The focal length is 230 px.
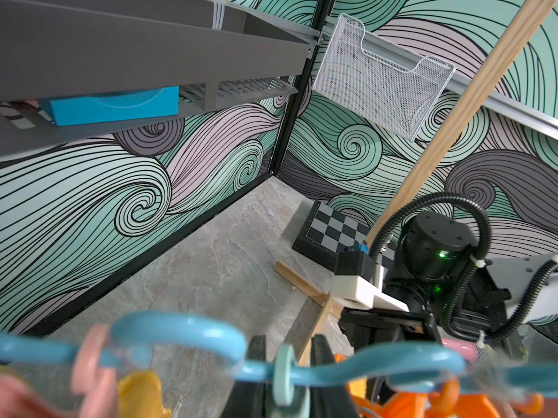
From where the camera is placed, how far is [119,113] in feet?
0.520

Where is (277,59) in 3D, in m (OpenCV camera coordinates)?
(-0.002, -0.160, 0.270)

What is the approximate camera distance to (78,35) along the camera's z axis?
116 millimetres

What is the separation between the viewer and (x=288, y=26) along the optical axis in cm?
51.5

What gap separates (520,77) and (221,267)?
730 millimetres

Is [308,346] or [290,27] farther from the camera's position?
[290,27]

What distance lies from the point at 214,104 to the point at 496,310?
0.391 m

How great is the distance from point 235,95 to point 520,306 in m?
0.399

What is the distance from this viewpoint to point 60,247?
341 millimetres

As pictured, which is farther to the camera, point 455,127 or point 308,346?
point 308,346

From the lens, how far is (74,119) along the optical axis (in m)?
0.142

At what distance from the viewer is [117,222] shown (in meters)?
0.405

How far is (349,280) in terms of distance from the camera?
0.742ft

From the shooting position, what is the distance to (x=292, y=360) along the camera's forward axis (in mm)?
79

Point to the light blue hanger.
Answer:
[180,322]

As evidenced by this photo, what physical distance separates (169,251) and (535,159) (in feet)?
2.746

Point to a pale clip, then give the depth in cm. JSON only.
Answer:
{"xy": [287, 380], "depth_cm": 6.7}

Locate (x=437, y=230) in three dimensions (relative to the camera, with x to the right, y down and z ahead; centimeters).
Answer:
(19.1, 2.5, 27.3)

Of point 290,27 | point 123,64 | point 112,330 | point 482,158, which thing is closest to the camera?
point 112,330
